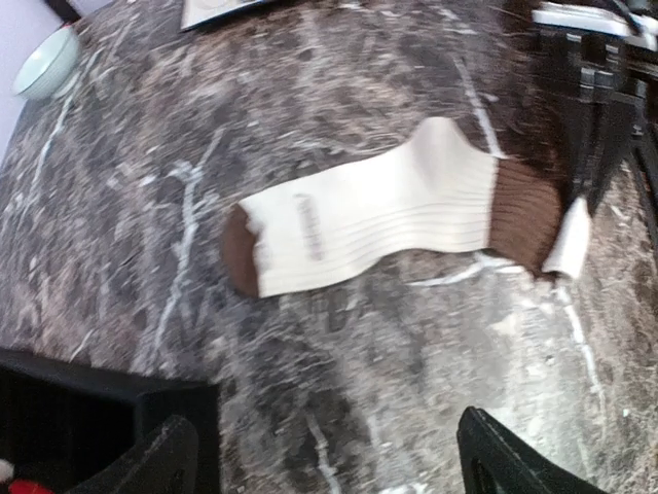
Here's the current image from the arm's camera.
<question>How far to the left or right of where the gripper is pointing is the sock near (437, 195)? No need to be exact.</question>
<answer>The arm's lateral step to align the jaws with the sock near (437, 195) is 3 inches right.</answer>
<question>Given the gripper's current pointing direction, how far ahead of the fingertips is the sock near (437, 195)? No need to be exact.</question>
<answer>The along-axis distance from the fingertips to the sock near (437, 195) works out to 6 inches.</answer>
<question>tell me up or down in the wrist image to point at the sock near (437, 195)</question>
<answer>In the wrist camera frame, the gripper points at the sock near (437, 195) by going up.</answer>
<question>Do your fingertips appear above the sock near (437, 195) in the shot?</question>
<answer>No.</answer>
